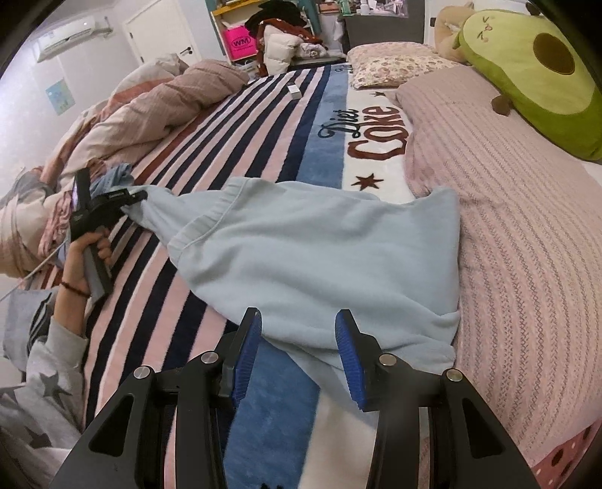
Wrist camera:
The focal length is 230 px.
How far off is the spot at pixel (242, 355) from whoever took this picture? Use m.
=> 0.078 m
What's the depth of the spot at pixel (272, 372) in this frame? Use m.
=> 0.178 m
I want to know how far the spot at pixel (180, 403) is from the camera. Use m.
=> 0.052 m
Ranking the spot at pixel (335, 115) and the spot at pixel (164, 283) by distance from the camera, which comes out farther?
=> the spot at pixel (335, 115)
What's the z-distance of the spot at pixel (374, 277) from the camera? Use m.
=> 0.168 m
